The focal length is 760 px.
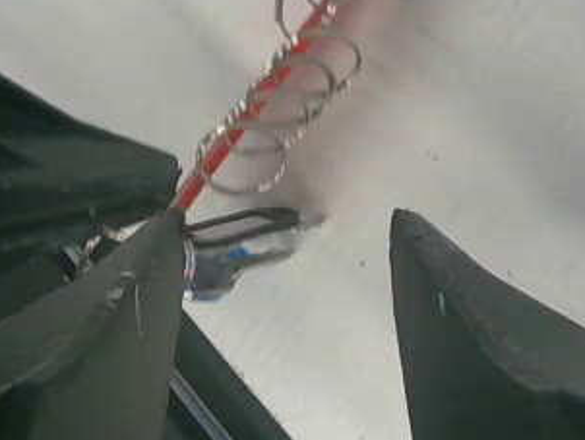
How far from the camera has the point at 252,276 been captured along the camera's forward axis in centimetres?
28.7

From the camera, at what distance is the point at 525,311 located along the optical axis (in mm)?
95

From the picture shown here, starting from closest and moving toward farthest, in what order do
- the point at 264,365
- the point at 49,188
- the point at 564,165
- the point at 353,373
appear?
the point at 49,188 < the point at 564,165 < the point at 353,373 < the point at 264,365

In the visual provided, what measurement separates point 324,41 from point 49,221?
0.417ft

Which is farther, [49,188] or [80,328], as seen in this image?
[49,188]

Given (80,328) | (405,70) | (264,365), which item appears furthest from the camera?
(264,365)

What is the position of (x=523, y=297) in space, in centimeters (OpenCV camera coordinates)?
(3.0, 1.0, 10.0)

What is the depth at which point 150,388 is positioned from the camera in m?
0.115

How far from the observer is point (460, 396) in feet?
0.302

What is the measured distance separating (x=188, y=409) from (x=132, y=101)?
12.7 centimetres

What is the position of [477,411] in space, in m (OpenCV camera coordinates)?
(0.020, 0.020, 0.084)

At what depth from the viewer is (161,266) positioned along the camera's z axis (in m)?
0.122

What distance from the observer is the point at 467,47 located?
0.233m

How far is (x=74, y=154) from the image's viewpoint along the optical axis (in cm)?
17.9

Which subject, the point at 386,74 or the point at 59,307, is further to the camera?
the point at 386,74

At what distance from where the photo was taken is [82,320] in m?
0.092

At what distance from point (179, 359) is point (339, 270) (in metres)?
0.088

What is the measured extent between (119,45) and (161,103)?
34 millimetres

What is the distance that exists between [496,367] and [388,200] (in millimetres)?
178

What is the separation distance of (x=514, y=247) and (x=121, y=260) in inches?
5.92

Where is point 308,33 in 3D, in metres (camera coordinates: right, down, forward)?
(0.006, -0.065, 0.258)

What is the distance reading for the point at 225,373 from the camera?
0.301 metres

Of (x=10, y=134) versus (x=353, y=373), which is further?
(x=353, y=373)
